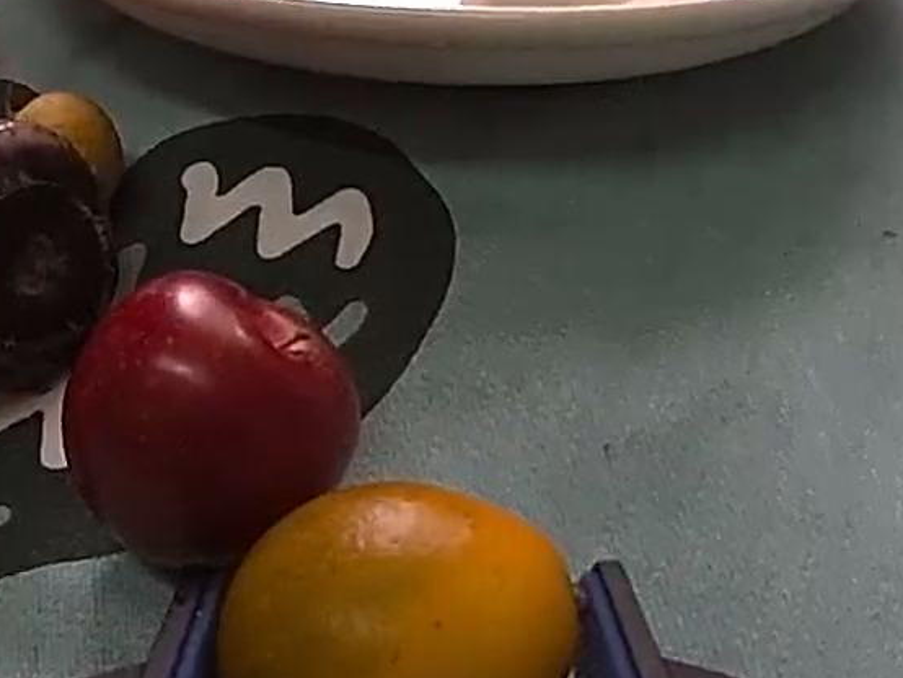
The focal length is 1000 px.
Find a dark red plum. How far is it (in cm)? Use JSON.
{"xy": [209, 416], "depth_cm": 12.1}
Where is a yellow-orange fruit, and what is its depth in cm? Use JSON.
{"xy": [396, 642], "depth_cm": 9.7}
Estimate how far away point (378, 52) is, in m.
0.17
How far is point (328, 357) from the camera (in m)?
0.13
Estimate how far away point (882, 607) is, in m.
0.13
